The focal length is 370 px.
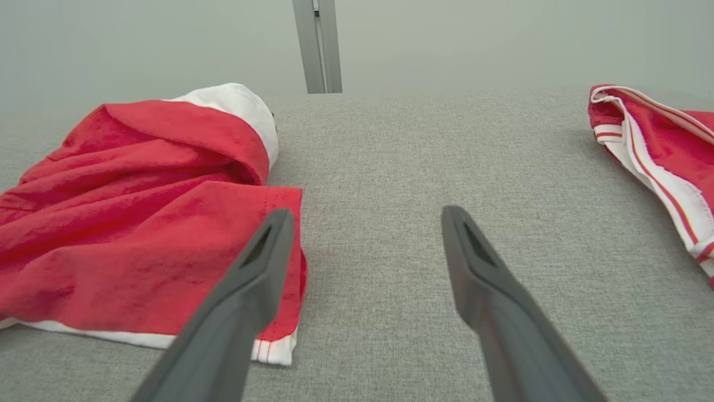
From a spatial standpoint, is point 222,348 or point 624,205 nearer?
point 222,348

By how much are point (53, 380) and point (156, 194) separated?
0.113 m

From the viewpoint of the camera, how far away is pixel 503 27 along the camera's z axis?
67.9 cm

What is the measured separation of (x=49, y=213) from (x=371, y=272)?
20.2cm

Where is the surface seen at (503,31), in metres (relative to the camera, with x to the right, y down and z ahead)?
(0.274, -0.318, 0.684)

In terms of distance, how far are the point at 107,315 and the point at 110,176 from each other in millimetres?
90

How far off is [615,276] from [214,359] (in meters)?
0.227

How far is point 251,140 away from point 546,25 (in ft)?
2.174

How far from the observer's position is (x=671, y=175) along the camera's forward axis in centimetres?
24.7

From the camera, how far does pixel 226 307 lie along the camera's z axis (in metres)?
0.076

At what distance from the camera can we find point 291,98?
1.467ft

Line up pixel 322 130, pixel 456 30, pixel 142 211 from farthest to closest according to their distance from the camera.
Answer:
pixel 456 30 > pixel 322 130 > pixel 142 211

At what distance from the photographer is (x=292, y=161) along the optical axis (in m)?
0.319

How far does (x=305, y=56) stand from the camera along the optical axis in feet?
2.447

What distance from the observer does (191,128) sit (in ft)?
0.794

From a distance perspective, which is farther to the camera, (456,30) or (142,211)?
(456,30)

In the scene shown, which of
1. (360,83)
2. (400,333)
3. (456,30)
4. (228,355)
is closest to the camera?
(228,355)

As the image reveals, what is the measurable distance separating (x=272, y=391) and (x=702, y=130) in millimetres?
338

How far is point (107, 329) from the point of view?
198mm

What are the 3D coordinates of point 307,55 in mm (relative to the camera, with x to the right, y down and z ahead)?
(-102, -297, 746)

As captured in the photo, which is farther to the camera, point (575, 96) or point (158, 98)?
point (158, 98)

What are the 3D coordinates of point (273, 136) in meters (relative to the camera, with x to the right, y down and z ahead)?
(-0.060, -0.047, 0.268)

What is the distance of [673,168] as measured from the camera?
10.08 inches
